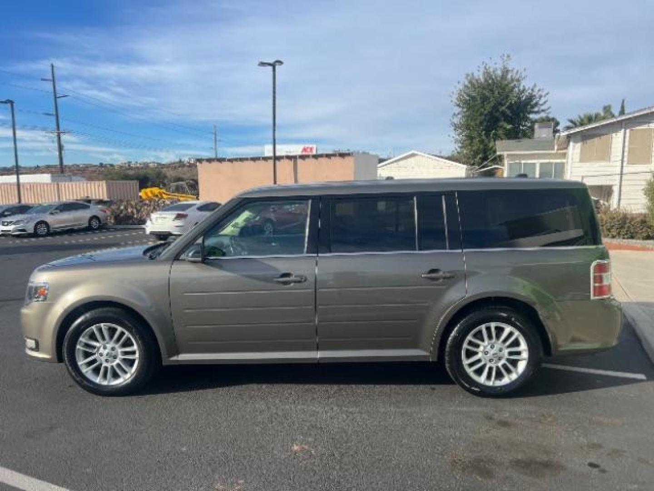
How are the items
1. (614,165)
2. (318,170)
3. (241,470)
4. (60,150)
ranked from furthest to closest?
(60,150) > (318,170) > (614,165) > (241,470)

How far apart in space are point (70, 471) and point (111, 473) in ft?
0.90

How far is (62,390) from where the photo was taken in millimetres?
4410

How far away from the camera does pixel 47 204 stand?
23.1 meters

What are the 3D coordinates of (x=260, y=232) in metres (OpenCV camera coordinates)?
(-0.58, -0.12, 4.31)

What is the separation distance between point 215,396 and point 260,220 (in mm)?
1551

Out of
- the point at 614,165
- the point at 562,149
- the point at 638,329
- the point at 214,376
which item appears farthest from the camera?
the point at 562,149

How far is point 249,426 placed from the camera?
3.70m

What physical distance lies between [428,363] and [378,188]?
1.93 metres

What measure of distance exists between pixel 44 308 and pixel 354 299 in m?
2.62

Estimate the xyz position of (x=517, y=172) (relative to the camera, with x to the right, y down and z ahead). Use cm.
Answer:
(917, -351, 2386)

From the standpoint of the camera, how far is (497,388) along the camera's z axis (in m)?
4.12

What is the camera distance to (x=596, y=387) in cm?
439

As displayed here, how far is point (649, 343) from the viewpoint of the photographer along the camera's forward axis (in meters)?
5.34

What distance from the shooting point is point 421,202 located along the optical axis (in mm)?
4191

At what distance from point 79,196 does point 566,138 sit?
30.1m

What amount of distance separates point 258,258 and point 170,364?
1.19 meters

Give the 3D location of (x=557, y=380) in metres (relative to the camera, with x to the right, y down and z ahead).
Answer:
(2.09, 1.22, 4.49)

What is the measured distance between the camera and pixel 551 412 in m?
3.88

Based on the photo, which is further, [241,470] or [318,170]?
[318,170]

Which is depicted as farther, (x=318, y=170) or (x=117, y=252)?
(x=318, y=170)

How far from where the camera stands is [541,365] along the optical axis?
471cm

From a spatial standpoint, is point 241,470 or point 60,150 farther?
point 60,150
